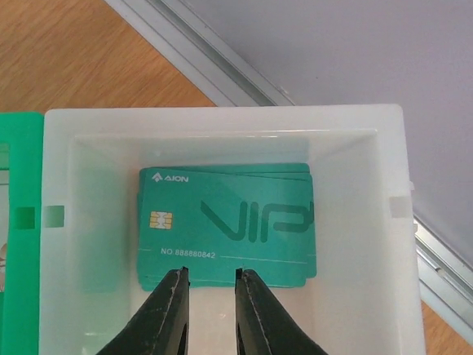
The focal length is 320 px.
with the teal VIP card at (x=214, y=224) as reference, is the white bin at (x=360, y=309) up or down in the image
Down

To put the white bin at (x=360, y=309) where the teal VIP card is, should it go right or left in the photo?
Left

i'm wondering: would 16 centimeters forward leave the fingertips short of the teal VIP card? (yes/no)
No

